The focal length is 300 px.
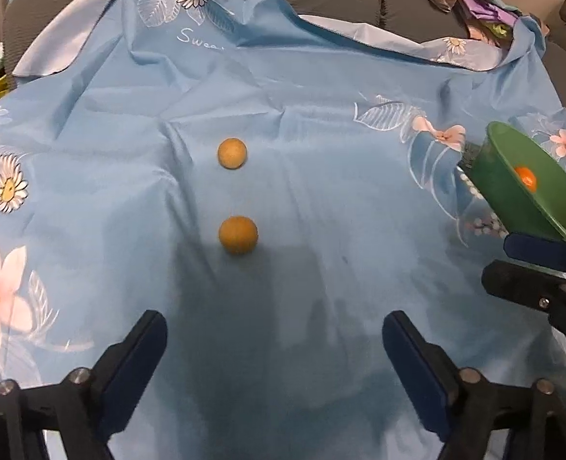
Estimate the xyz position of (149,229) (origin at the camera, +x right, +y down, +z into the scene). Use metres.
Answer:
(-0.084, 0.000, 0.174)

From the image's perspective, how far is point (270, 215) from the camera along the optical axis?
22.9 cm

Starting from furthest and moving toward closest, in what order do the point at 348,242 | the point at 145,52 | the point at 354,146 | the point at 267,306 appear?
the point at 145,52 > the point at 354,146 > the point at 348,242 > the point at 267,306

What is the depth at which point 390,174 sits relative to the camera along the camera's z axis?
0.936ft

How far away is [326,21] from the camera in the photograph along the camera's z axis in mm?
448

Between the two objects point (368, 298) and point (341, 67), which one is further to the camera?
point (341, 67)

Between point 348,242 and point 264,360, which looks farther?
point 348,242

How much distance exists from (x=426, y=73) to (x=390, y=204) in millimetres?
440

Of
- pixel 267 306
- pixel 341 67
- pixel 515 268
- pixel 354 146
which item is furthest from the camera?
pixel 341 67

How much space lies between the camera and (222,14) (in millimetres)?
377

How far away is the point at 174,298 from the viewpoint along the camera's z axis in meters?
0.15

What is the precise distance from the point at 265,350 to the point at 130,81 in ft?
1.16

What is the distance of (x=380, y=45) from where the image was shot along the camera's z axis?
493 mm

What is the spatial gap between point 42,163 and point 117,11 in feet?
1.06

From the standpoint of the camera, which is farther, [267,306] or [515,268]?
[267,306]

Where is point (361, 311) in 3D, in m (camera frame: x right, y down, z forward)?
(0.054, 0.055, 0.192)

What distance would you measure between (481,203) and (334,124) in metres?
0.17

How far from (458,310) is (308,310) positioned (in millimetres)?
125

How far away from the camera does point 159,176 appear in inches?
7.56

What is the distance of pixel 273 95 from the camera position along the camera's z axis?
0.31m

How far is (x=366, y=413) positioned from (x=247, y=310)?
9.8 centimetres

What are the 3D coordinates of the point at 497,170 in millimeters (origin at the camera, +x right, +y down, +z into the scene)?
(204, -57, 225)

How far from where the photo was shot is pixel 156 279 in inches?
6.32
